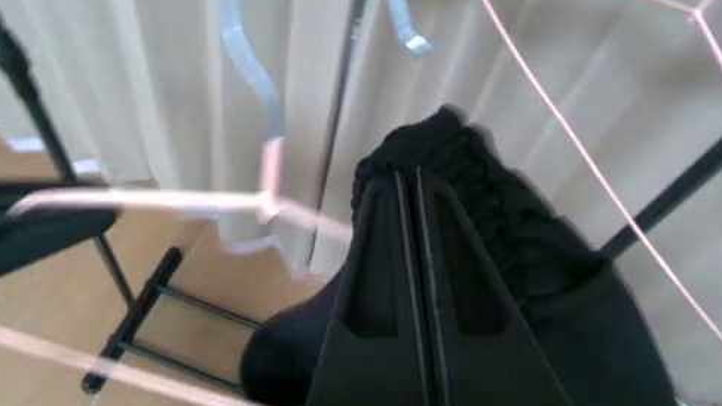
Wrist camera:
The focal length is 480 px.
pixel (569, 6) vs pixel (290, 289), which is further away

Pixel (290, 289).

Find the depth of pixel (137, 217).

1.311 metres.

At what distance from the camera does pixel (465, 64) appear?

0.730 metres.

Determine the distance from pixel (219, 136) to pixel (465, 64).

0.543 metres.

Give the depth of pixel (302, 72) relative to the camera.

0.819 metres.

